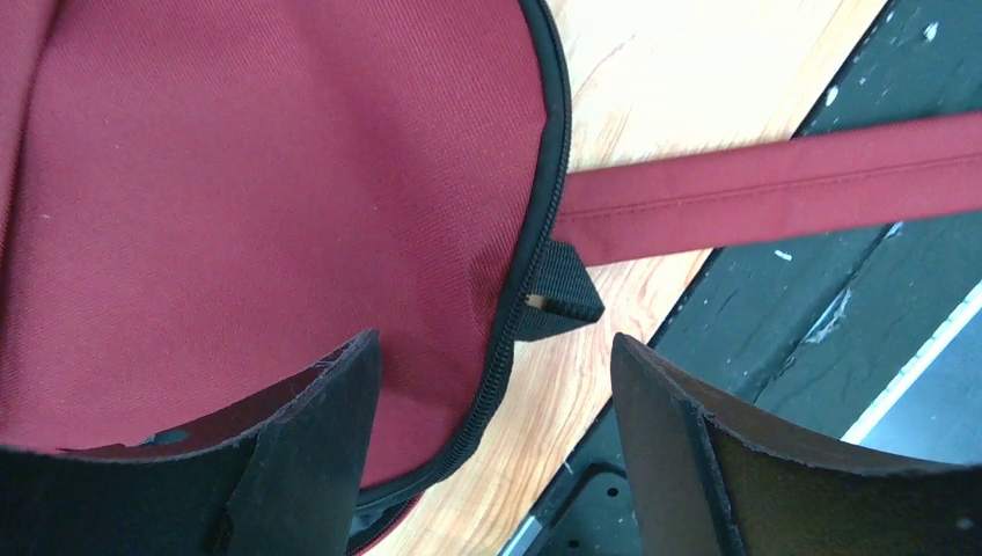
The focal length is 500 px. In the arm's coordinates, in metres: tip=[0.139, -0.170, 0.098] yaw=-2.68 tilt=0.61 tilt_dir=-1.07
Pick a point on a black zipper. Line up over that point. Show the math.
Black zipper: at (489, 396)
Going straight down, the gripper lands at: (495, 341)
Error right in the picture ≈ -0.002 m
Error up in the picture ≈ -0.017 m
Picture right, in the arm's axes = (cos(yaw), sin(yaw)) = (cos(-2.68), sin(-2.68)) = (-0.895, -0.445)
Picture up, in the arm's axes = (-sin(yaw), cos(yaw)) = (0.445, -0.895)
Move = error right × picture right + error up × picture up = -0.002 × (-0.895, -0.445) + (-0.017) × (0.445, -0.895) = (-0.006, 0.016) m
Goal = tip + move = (0.139, -0.170) + (-0.006, 0.016) = (0.133, -0.154) m
Length of the move = √((-0.006)² + 0.016²) = 0.017 m
Already lined up (within 0.02 m)? 0.017 < 0.02, so yes
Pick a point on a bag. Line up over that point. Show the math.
Bag: at (284, 161)
Going straight down, the gripper lands at: (495, 341)
Error right in the picture ≈ -0.068 m
Error up in the picture ≈ 0.050 m
Picture right, in the arm's axes = (cos(yaw), sin(yaw)) = (cos(-2.68), sin(-2.68)) = (-0.895, -0.445)
Picture up, in the arm's axes = (-sin(yaw), cos(yaw)) = (0.445, -0.895)
Move = error right × picture right + error up × picture up = -0.068 × (-0.895, -0.445) + 0.050 × (0.445, -0.895) = (0.083, -0.014) m
Goal = tip + move = (0.139, -0.170) + (0.083, -0.014) = (0.222, -0.184) m
Length of the move = √(0.083² + (-0.014)²) = 0.084 m
Already lined up (within 0.02 m)? 0.084 ≥ 0.02, so no
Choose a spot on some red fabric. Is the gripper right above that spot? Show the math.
Red fabric: at (894, 173)
Going straight down, the gripper lands at: (495, 341)
Error right in the picture ≈ 0.171 m
Error up in the picture ≈ 0.048 m
Picture right, in the arm's axes = (cos(yaw), sin(yaw)) = (cos(-2.68), sin(-2.68)) = (-0.895, -0.445)
Picture up, in the arm's axes = (-sin(yaw), cos(yaw)) = (0.445, -0.895)
Move = error right × picture right + error up × picture up = 0.171 × (-0.895, -0.445) + 0.048 × (0.445, -0.895) = (-0.132, -0.119) m
Goal = tip + move = (0.139, -0.170) + (-0.132, -0.119) = (0.007, -0.289) m
Length of the move = √((-0.132)² + (-0.119)²) = 0.178 m
Lined up (within 0.02 m)? 0.178 ≥ 0.02, so no
